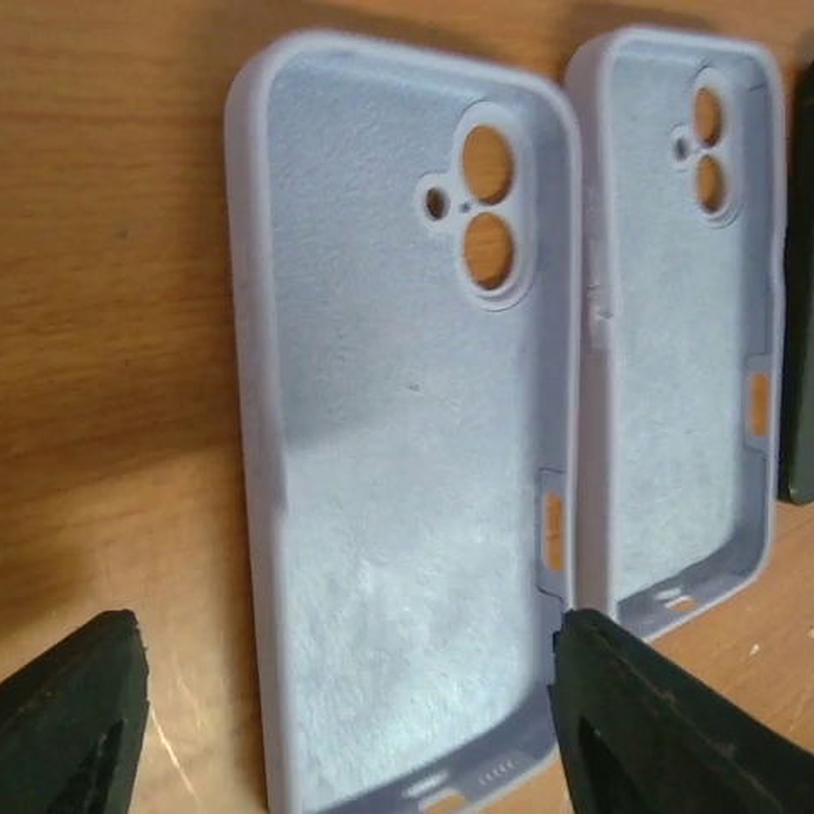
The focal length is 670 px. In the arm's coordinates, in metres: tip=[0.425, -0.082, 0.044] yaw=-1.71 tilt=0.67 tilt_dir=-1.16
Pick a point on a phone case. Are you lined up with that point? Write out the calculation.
Phone case: at (407, 394)
Spot straight below the gripper: (268, 598)
Error right in the picture ~ 0.033 m
Error up in the picture ~ 0.034 m
Picture right, in the arm's axes = (cos(yaw), sin(yaw)) = (cos(-1.71), sin(-1.71)) = (-0.139, -0.990)
Picture up, in the arm's axes = (-sin(yaw), cos(yaw)) = (0.990, -0.139)
Move = error right * picture right + error up * picture up = 0.033 * (-0.139, -0.990) + 0.034 * (0.990, -0.139) = (0.029, -0.037) m
Target = tip + move = (0.425, -0.082) + (0.029, -0.037) = (0.454, -0.119) m
Length of the move = sqrt(0.029**2 + (-0.037)**2) = 0.047 m
Lined up (within 0.02 m)? 0.047 >= 0.02, so no
